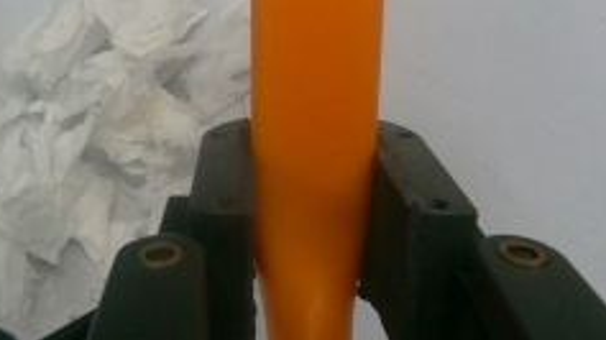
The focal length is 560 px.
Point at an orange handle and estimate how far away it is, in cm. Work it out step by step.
Position in the image: (318, 85)
Edges: (251, 135), (377, 135)
Size in the image = 377 - 251 = 126 px
Actual size ~ 2.1 cm
Depth = focal length * actual size / size in the image = 560 * 2.1 / 126 = 9.3 cm
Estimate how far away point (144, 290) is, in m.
0.065
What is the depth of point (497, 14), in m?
0.232
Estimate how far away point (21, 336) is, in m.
0.197
